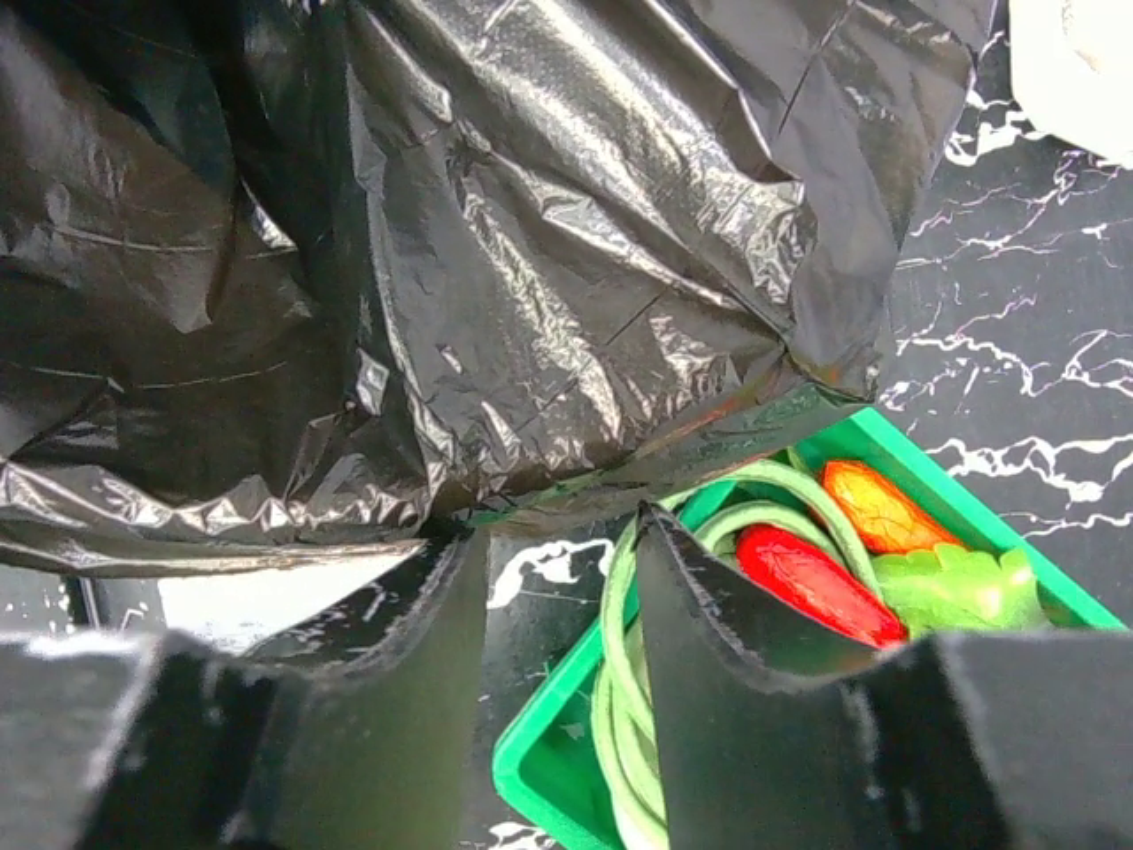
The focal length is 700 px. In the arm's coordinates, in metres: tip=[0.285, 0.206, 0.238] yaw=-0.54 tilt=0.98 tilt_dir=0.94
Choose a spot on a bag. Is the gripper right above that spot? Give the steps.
Bag: pixel (360, 270)
Where the gripper would land: (565, 522)
Gap right in the picture ≈ -0.037 m
Gap up in the picture ≈ 0.041 m
Picture right, in the arm's axes = (cos(yaw), sin(yaw)) = (cos(-0.54), sin(-0.54)) = (0.858, -0.514)
Picture up, in the arm's axes = (-sin(yaw), cos(yaw)) = (0.514, 0.858)
Move = gap right * picture right + gap up * picture up = -0.037 * (0.858, -0.514) + 0.041 * (0.514, 0.858) = (-0.011, 0.054) m
New position = tip + move = (0.285, 0.206) + (-0.011, 0.054) = (0.274, 0.260) m
Distance to move = sqrt((-0.011)^2 + 0.054^2) = 0.055 m
Lined up (within 0.02 m)? 0.055 >= 0.02, so no
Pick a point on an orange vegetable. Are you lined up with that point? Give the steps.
Orange vegetable: pixel (894, 526)
Where the gripper would land: (565, 522)
Gap right in the picture ≈ 0.184 m
Gap up in the picture ≈ -0.010 m
Picture right, in the arm's axes = (cos(yaw), sin(yaw)) = (cos(-0.54), sin(-0.54)) = (0.858, -0.514)
Picture up, in the arm's axes = (-sin(yaw), cos(yaw)) = (0.514, 0.858)
Move = gap right * picture right + gap up * picture up = 0.184 * (0.858, -0.514) + (-0.010) * (0.514, 0.858) = (0.153, -0.103) m
New position = tip + move = (0.285, 0.206) + (0.153, -0.103) = (0.438, 0.103) m
Distance to move = sqrt(0.153^2 + (-0.103)^2) = 0.184 m
Lined up (within 0.02 m)? 0.184 >= 0.02, so no
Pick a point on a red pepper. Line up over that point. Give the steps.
Red pepper: pixel (781, 562)
Where the gripper would land: (565, 522)
Gap right in the picture ≈ 0.123 m
Gap up in the picture ≈ -0.026 m
Picture right, in the arm's axes = (cos(yaw), sin(yaw)) = (cos(-0.54), sin(-0.54)) = (0.858, -0.514)
Picture up, in the arm's axes = (-sin(yaw), cos(yaw)) = (0.514, 0.858)
Move = gap right * picture right + gap up * picture up = 0.123 * (0.858, -0.514) + (-0.026) * (0.514, 0.858) = (0.092, -0.086) m
New position = tip + move = (0.285, 0.206) + (0.092, -0.086) = (0.377, 0.120) m
Distance to move = sqrt(0.092^2 + (-0.086)^2) = 0.126 m
Lined up before the move (within 0.02 m)? 0.126 >= 0.02, so no
